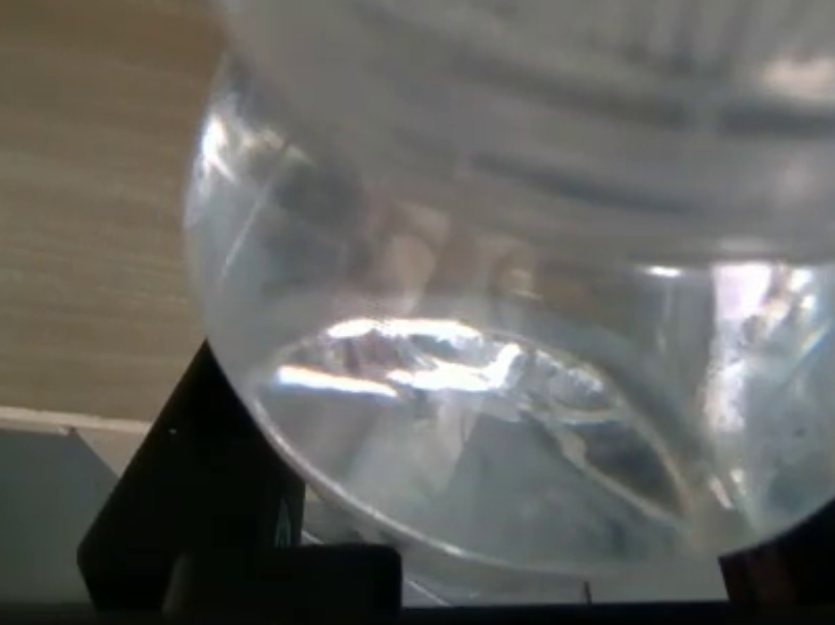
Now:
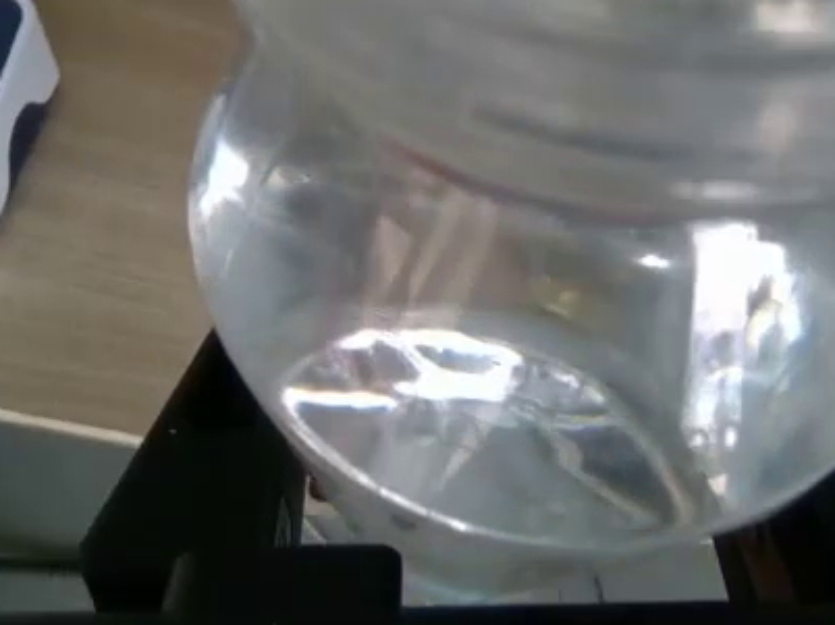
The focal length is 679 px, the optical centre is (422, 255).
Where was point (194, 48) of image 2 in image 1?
[85, 8]
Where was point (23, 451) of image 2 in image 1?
out of view
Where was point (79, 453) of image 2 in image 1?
[34, 458]
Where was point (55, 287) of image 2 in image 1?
out of view
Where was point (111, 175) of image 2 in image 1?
[0, 144]
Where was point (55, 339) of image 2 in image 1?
out of view
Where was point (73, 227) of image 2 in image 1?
out of view
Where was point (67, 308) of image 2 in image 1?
out of view
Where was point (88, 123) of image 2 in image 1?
out of view
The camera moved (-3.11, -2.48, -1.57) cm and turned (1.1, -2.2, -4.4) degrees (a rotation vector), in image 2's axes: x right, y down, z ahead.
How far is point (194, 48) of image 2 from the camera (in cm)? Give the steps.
In image 1: (85, 8)
Lens distortion: small
With the camera's turn undone = (85, 8) rotated by (-1.1, 2.2, 4.4) degrees = (138, 3)
Parallax in x = 138 − 194 = -56 px
Pixels from centre = 138 − 422 = -284 px
Depth = (focal length × move right − pixels from centre × move ahead) ÷ parallax = (679 × (-3.11) − (-284) × (-1.57)) ÷ (-56) = (-2111.69 − 445.88) ÷ (-56) = -2557.57 ÷ (-56) = 45.7 cm
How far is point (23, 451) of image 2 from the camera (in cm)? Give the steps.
In image 1: out of view, so can't triangulate
Depth ≈ 91.1 cm
